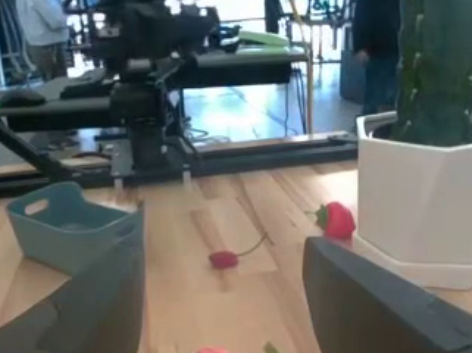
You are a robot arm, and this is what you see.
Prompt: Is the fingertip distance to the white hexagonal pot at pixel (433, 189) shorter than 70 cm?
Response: Yes

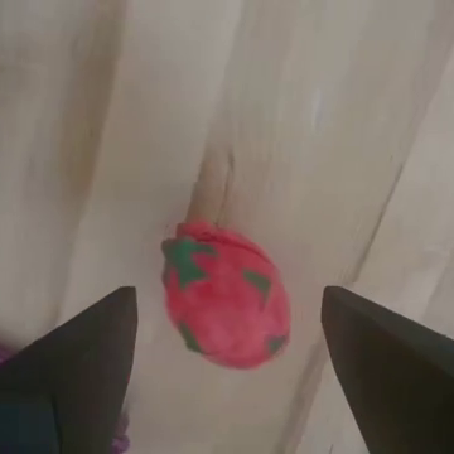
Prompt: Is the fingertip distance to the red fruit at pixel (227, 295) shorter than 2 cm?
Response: No

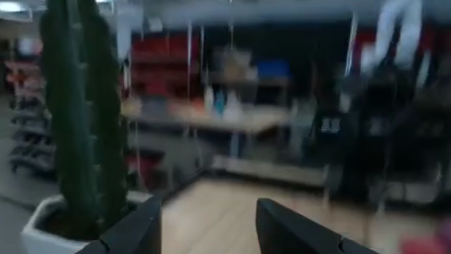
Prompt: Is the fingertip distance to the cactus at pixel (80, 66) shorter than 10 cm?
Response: No

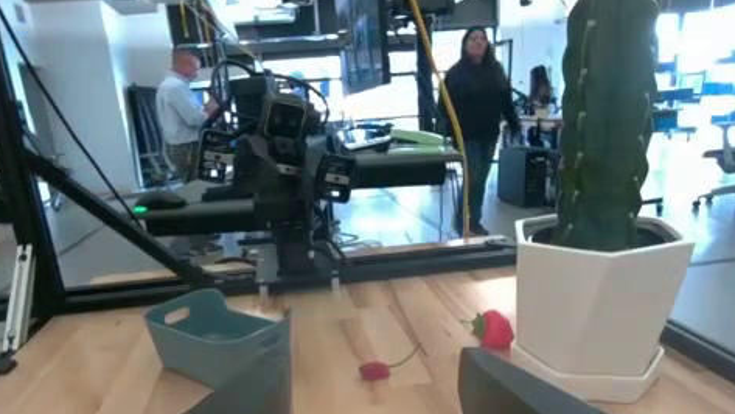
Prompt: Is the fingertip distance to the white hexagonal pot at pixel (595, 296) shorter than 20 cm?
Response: No

